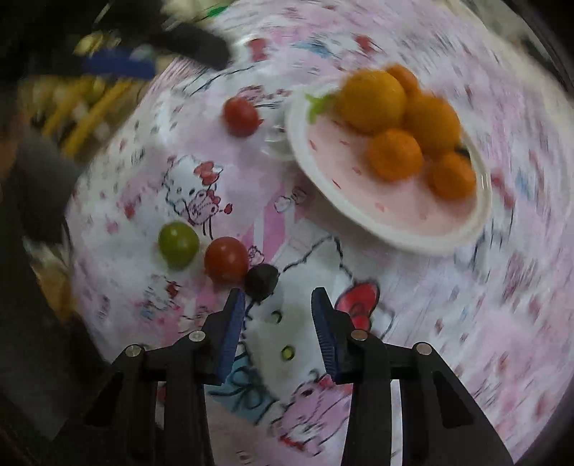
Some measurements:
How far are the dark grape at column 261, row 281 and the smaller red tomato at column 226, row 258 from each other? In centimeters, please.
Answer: 2.6 cm
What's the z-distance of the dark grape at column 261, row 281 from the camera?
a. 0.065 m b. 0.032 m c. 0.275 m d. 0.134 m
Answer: d. 0.134 m
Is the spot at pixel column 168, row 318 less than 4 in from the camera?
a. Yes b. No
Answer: b. No
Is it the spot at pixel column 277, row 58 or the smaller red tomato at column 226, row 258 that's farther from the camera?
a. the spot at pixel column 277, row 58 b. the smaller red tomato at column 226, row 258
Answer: a. the spot at pixel column 277, row 58
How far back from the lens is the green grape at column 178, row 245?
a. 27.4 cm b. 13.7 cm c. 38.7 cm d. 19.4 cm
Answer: b. 13.7 cm
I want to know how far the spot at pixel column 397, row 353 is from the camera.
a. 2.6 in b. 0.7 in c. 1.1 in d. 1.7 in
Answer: a. 2.6 in
